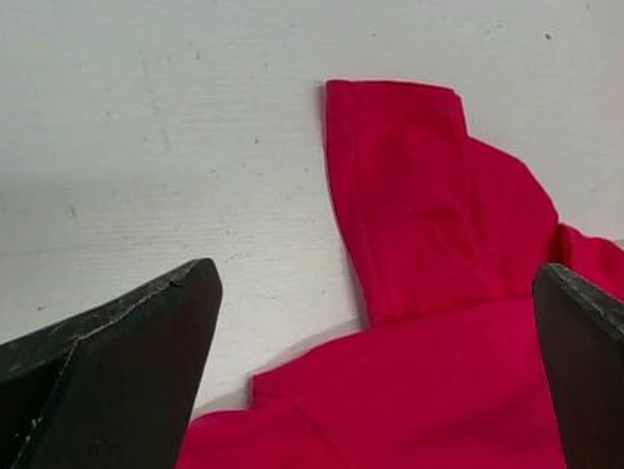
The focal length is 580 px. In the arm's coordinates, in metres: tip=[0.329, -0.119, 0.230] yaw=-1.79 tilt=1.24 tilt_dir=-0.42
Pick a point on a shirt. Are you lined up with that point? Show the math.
Shirt: at (376, 352)
Where the gripper would land if it went straight down: (196, 334)
Offset right in the image ≈ 0.102 m
Offset up in the image ≈ -0.008 m
Image right, in the arm's axes = (cos(yaw), sin(yaw)) = (cos(-1.79), sin(-1.79)) = (-0.217, -0.976)
Image up, in the arm's axes = (-sin(yaw), cos(yaw)) = (0.976, -0.217)
Move = offset right * image right + offset up * image up = 0.102 * (-0.217, -0.976) + (-0.008) * (0.976, -0.217) = (-0.030, -0.098) m
New position = tip + move = (0.329, -0.119) + (-0.030, -0.098) = (0.299, -0.217) m
Length of the move = sqrt((-0.030)^2 + (-0.098)^2) = 0.102 m
Lined up (within 0.02 m)? 0.102 >= 0.02, so no
